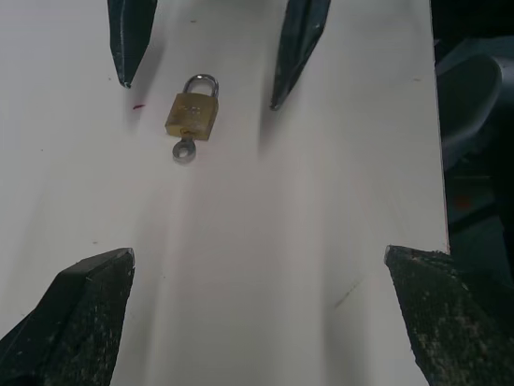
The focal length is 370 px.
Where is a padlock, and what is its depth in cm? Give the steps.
Pixel: (193, 112)
Edges: (175, 100), (216, 113)
Apparent size = √((216 − 175)² + (113 − 100)²) = 43 px
True size ≈ 2.4 cm
Distance from the camera = focal length × true size ÷ apparent size = 370 × 2.4 ÷ 43 = 20.7 cm
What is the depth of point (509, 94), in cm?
32.1
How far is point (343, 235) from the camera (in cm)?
17.6
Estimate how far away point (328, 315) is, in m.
0.161
